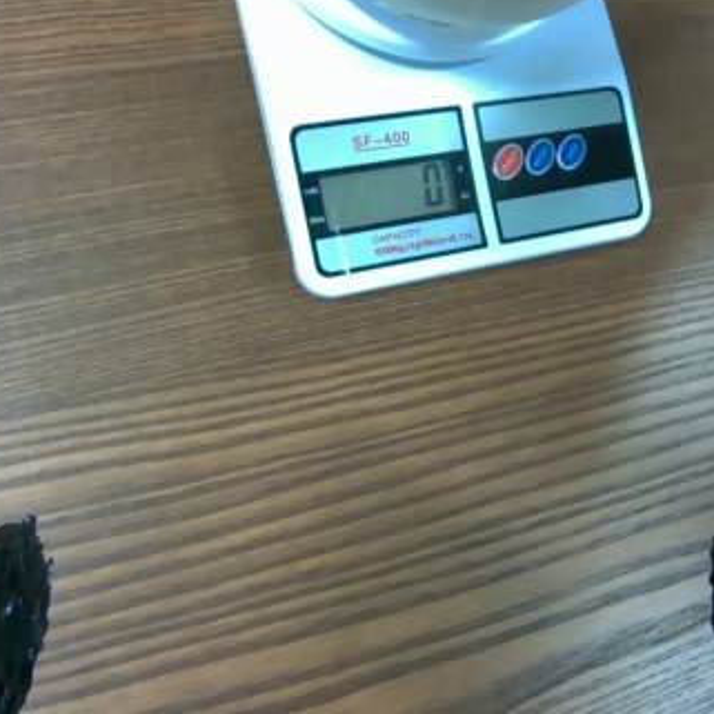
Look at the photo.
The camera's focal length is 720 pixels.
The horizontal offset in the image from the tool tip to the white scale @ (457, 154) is 2.3 centimeters right.
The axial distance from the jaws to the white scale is 20.4 centimeters.
